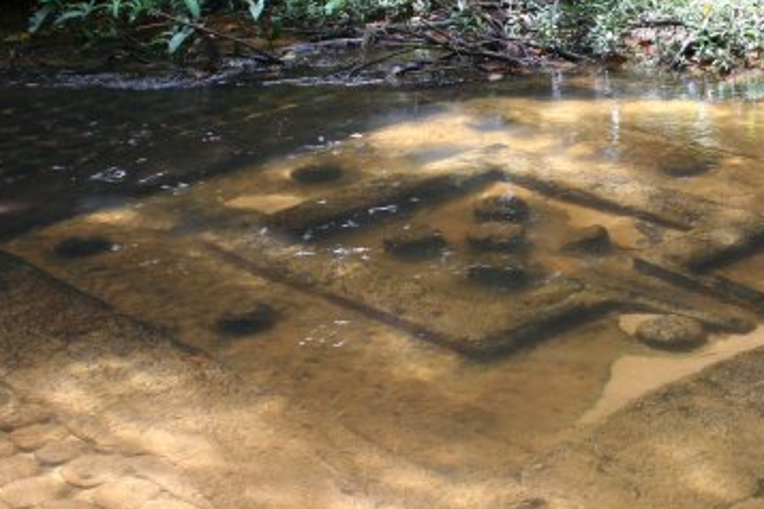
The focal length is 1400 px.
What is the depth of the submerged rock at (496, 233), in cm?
356.4
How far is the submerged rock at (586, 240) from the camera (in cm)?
351.0
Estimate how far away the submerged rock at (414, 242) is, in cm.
354.7
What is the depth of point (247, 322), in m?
3.127
